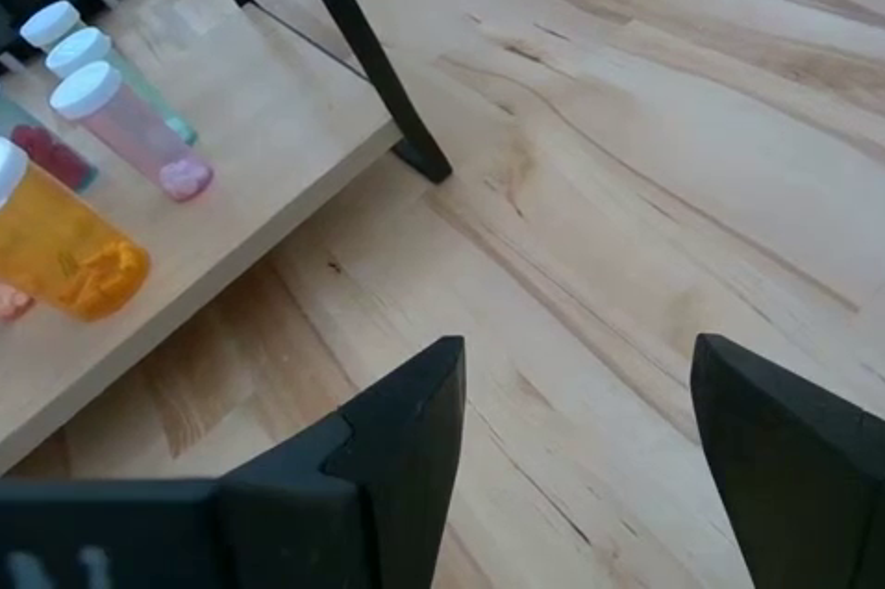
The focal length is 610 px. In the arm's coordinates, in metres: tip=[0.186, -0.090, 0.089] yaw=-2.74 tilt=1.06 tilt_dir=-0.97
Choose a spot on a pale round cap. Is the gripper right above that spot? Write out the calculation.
Pale round cap: at (84, 49)
Where the gripper would land: (662, 512)
Gap right in the picture ≈ -0.205 m
Gap up in the picture ≈ 0.176 m
Picture right, in the arm's axes = (cos(yaw), sin(yaw)) = (cos(-2.74), sin(-2.74)) = (-0.920, -0.391)
Picture up, in the arm's axes = (-sin(yaw), cos(yaw)) = (0.391, -0.920)
Move = gap right × picture right + gap up × picture up = -0.205 × (-0.920, -0.391) + 0.176 × (0.391, -0.920) = (0.257, -0.082) m
Goal = tip + move = (0.186, -0.090) + (0.257, -0.082) = (0.443, -0.172) m
Distance to move = √(0.257² + (-0.082)²) = 0.270 m
Lined up (within 0.02 m)? 0.270 ≥ 0.02, so no
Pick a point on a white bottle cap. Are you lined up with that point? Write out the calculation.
White bottle cap: at (84, 91)
Where the gripper would land: (662, 512)
Gap right in the picture ≈ -0.187 m
Gap up in the picture ≈ 0.143 m
Picture right, in the arm's axes = (cos(yaw), sin(yaw)) = (cos(-2.74), sin(-2.74)) = (-0.920, -0.391)
Picture up, in the arm's axes = (-sin(yaw), cos(yaw)) = (0.391, -0.920)
Move = gap right × picture right + gap up × picture up = -0.187 × (-0.920, -0.391) + 0.143 × (0.391, -0.920) = (0.228, -0.058) m
Goal = tip + move = (0.186, -0.090) + (0.228, -0.058) = (0.414, -0.148) m
Distance to move = √(0.228² + (-0.058)²) = 0.235 m
Lined up (within 0.02 m)? 0.235 ≥ 0.02, so no
